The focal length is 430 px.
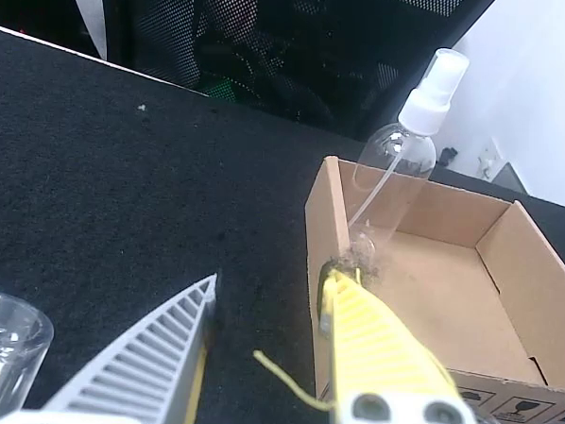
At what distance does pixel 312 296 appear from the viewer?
27.3cm

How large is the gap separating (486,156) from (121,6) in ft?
4.252

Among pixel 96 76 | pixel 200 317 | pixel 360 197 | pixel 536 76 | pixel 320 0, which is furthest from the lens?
pixel 536 76

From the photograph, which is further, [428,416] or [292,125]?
[292,125]

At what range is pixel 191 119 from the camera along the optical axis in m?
0.393

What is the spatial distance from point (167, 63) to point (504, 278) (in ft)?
1.744

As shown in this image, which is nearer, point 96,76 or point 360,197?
point 360,197

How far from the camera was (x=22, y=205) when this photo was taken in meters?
0.265

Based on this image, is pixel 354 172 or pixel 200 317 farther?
pixel 354 172

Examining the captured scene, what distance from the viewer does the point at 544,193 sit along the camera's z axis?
46.35 inches

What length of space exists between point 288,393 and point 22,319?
0.137m

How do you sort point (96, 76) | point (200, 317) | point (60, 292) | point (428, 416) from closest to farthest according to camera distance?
point (428, 416), point (200, 317), point (60, 292), point (96, 76)

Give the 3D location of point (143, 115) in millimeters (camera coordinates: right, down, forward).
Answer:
(-123, -85, 374)

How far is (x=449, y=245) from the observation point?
1.179ft

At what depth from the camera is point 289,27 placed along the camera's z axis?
554mm

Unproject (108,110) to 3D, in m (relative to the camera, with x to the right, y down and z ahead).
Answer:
(-0.150, -0.088, 0.365)

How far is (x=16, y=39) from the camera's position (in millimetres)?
403

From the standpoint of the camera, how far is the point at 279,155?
0.390 metres

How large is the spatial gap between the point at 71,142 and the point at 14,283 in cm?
13.3

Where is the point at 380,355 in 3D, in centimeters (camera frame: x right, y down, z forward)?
(2.1, 3.1, 9.4)

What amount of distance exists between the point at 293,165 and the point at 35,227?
0.693 feet

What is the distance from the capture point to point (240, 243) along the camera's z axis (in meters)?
0.296

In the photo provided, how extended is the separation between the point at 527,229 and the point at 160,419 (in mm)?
306
